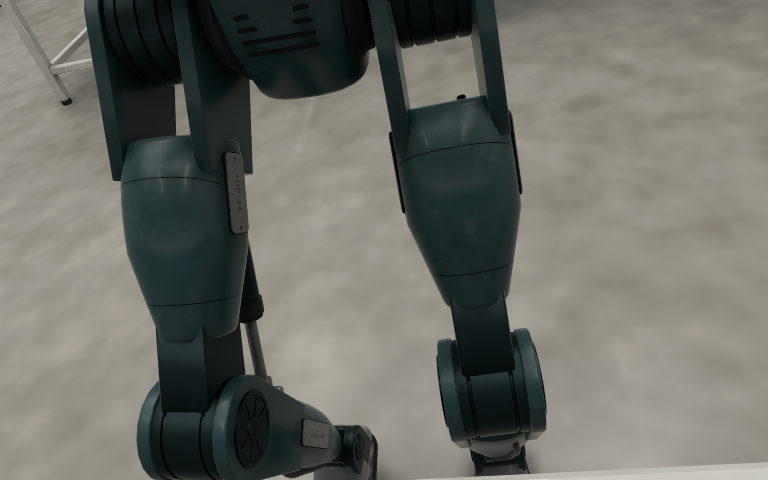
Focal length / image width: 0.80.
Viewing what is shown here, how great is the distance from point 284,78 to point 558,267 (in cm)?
97.3

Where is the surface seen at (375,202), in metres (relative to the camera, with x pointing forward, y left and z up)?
(1.707, 0.023, 0.103)

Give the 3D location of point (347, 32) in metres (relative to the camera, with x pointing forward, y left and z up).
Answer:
(0.534, 0.031, 0.179)

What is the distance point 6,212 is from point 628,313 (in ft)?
6.495

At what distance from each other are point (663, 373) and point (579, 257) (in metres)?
0.338

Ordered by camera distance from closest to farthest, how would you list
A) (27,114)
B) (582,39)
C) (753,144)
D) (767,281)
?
(767,281) → (753,144) → (582,39) → (27,114)

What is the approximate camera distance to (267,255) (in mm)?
1632

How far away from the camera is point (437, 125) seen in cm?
53.9

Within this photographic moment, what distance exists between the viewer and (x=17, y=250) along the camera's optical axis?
1907 millimetres

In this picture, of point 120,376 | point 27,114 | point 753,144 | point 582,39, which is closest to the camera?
point 120,376

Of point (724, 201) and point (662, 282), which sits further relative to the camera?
point (724, 201)

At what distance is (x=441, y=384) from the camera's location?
595 millimetres

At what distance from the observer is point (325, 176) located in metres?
1.857

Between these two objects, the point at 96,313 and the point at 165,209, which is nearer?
the point at 165,209

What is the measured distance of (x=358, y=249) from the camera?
157.3cm

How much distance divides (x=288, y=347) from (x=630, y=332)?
2.343 feet

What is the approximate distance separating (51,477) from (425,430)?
2.494 feet

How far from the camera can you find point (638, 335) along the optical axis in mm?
1206

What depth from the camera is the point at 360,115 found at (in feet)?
6.861

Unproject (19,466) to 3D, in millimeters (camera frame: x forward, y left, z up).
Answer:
(1282, 753, -468)

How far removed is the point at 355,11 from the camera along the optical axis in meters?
0.530

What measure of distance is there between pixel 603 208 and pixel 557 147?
292mm

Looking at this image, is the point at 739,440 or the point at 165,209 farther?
the point at 739,440
